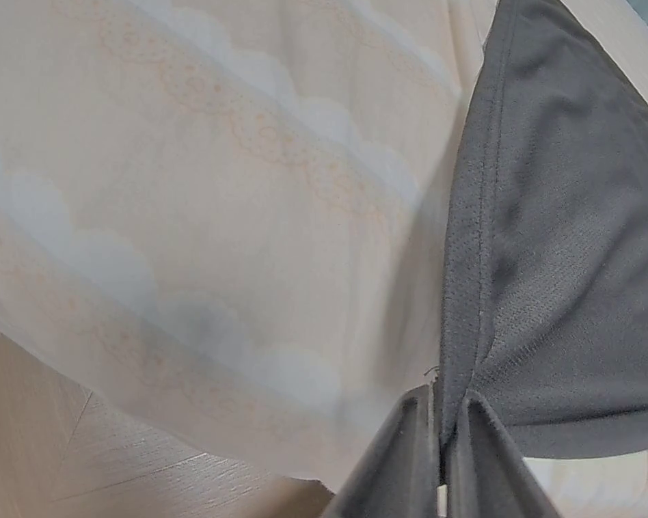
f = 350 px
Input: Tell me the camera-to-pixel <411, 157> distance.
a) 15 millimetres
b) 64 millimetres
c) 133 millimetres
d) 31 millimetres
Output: c
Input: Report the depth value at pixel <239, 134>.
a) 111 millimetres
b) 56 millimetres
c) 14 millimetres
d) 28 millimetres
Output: a
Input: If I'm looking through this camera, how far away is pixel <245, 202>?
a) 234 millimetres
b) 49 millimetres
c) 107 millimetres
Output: c
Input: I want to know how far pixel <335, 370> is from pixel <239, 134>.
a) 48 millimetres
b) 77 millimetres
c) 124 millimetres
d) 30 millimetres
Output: b
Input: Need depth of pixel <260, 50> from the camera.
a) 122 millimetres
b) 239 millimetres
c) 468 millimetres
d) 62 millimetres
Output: a
